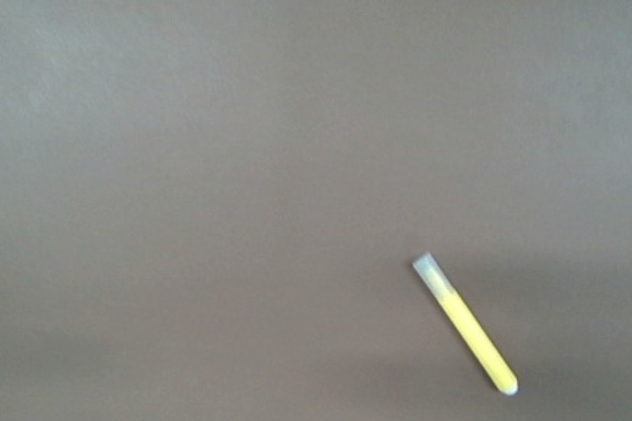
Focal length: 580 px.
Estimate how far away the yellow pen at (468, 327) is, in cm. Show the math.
Actual size ≈ 13.4 cm
Edges: (420, 257), (513, 393)
Size in pixels = √((513 − 420)² + (393 − 257)²) = 165 px
Distance = focal length × actual size ÷ size in pixels = 580 × 13.4 ÷ 165 = 47.1 cm
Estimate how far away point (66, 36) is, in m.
0.407
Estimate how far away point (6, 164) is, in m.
0.429
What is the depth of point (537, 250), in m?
0.439
